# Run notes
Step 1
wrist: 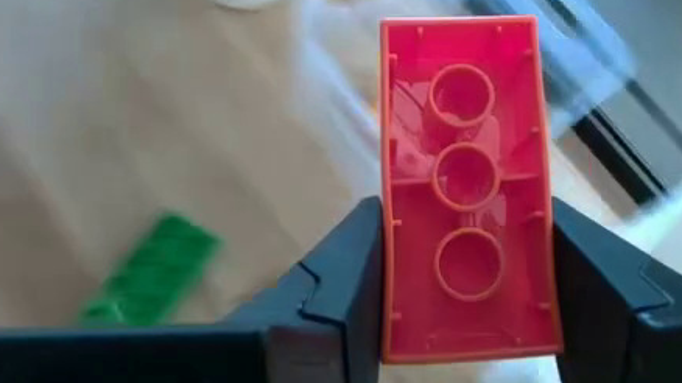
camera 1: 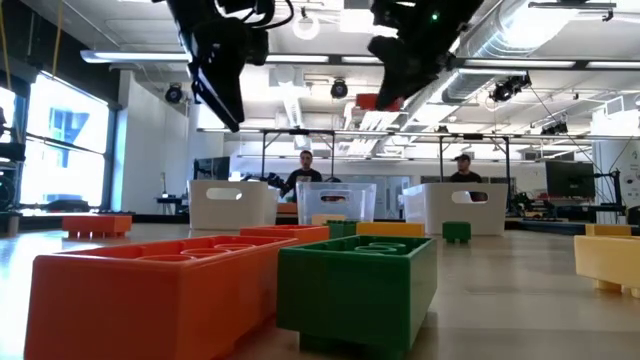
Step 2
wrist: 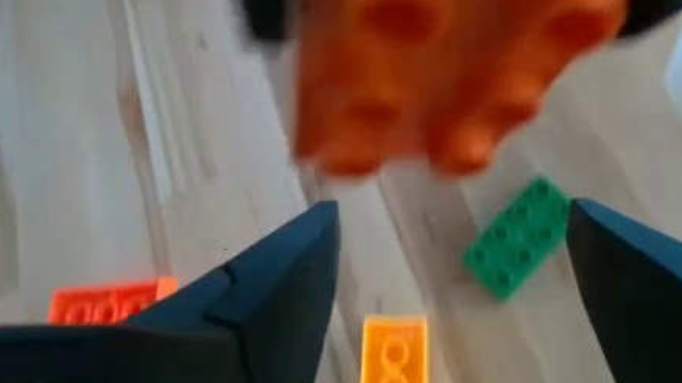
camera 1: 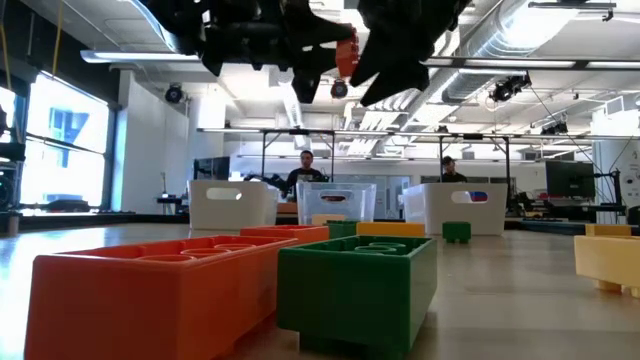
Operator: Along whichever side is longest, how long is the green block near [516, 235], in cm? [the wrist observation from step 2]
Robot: Lengthwise, the green block near [516, 235] comes in at around 6.5 centimeters.
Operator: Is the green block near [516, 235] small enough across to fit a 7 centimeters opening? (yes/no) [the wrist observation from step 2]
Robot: yes
